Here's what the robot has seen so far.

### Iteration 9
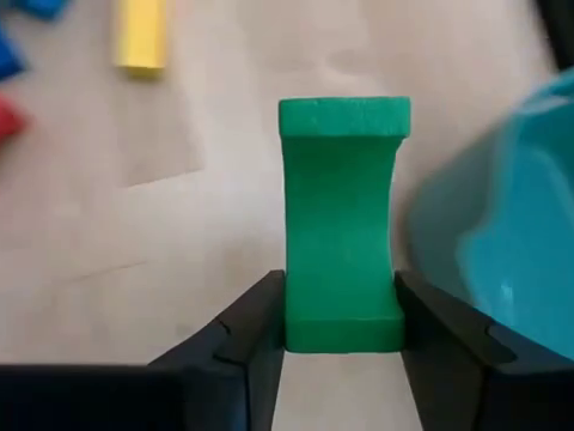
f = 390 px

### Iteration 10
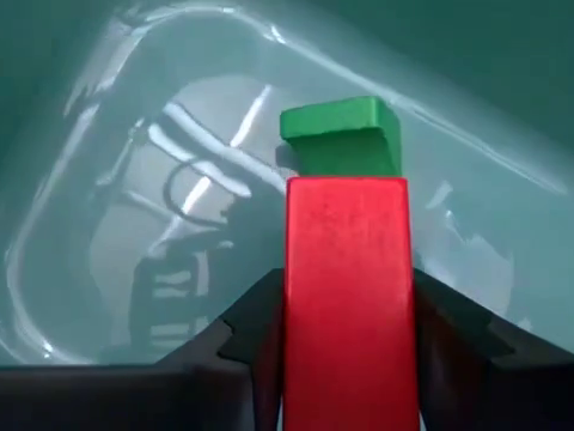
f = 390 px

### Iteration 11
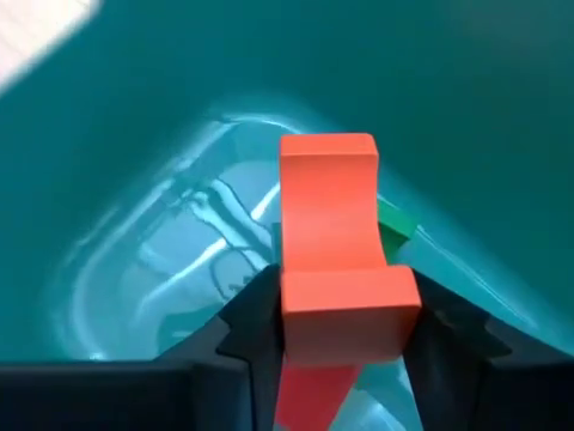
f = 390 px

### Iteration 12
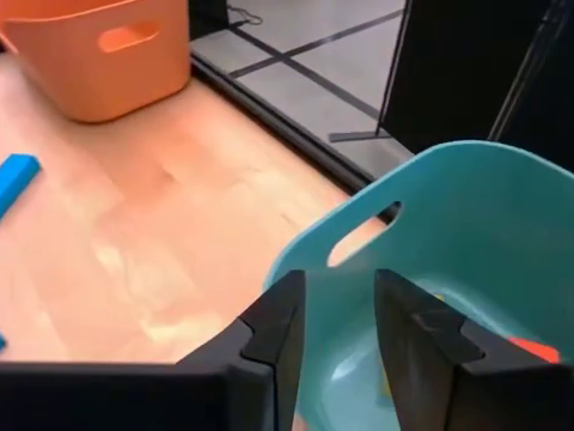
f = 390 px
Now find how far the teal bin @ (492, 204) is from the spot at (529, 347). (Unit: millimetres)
92 mm
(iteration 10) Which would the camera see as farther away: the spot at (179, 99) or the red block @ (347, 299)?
the spot at (179, 99)
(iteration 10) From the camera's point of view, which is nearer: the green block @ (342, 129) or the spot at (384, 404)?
the spot at (384, 404)
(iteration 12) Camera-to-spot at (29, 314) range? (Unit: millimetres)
287 mm
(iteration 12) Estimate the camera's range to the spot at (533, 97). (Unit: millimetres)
1079 mm
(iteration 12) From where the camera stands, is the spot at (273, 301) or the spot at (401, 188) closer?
the spot at (273, 301)
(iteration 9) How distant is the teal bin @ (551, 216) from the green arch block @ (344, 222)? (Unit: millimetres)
277 mm
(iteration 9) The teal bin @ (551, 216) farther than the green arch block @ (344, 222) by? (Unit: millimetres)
198 mm
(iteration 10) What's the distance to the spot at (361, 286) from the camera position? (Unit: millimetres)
87 mm
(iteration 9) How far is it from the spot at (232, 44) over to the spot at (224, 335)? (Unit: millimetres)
239 mm
